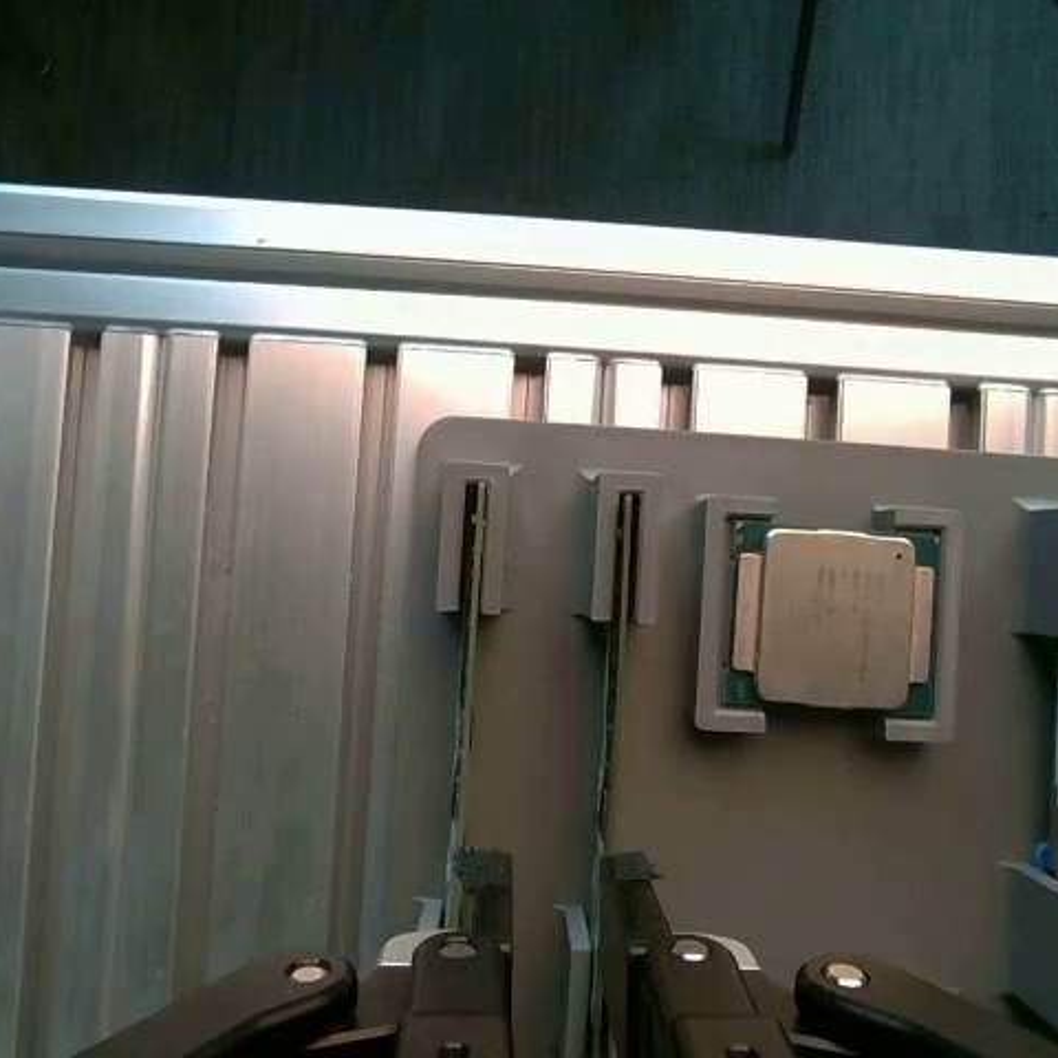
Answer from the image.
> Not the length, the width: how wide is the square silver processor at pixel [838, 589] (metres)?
0.038 metres.
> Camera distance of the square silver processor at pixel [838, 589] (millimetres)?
212 millimetres.
